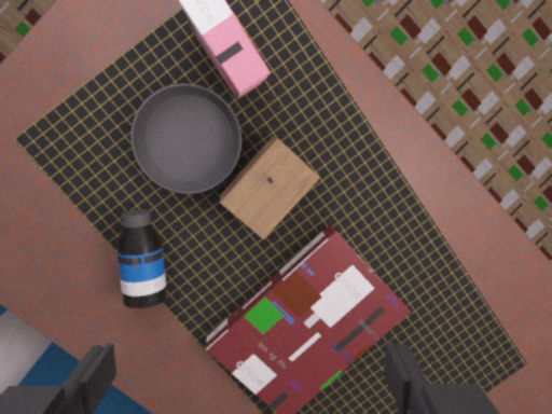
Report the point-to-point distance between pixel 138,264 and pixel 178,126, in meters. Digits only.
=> 0.157
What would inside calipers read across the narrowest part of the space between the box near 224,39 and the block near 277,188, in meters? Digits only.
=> 0.056
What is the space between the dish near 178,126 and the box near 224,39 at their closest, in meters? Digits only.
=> 0.012
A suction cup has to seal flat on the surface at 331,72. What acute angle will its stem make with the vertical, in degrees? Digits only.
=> 1
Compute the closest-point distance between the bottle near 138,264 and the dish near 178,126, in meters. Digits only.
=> 0.033
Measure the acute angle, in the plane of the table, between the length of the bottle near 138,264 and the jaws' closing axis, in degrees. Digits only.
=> 88
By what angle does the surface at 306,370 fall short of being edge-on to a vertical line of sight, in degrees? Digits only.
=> 90
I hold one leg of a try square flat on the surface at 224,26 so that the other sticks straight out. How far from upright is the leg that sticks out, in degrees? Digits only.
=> 0
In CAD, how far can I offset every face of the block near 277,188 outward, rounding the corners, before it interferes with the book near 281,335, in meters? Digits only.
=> 0.057
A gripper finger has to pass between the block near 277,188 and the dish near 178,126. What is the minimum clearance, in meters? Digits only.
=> 0.011
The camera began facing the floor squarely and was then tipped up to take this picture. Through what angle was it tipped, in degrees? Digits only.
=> 13
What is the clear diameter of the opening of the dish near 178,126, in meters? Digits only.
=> 0.112
